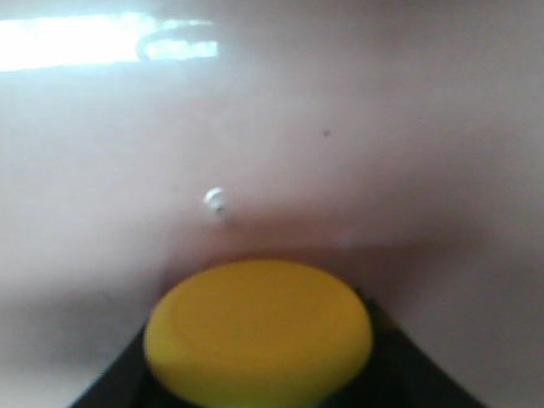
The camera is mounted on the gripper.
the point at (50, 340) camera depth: 5.0 in
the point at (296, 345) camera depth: 3.5 in
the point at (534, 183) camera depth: 4.7 in
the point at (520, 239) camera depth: 4.8 in
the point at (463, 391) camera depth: 3.3 in
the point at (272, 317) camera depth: 3.8 in
